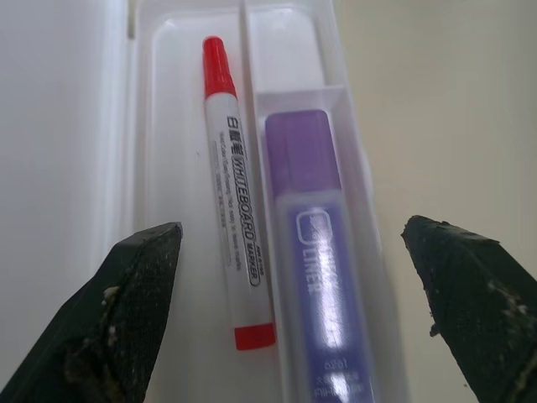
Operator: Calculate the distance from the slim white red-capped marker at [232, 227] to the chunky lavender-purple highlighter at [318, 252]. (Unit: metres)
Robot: 0.035 m
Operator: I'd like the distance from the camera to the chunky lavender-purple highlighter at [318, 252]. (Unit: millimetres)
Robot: 118 mm
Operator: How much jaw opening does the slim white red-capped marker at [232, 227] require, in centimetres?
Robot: 1.5 cm
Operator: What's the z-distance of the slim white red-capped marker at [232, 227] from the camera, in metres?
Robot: 0.132 m
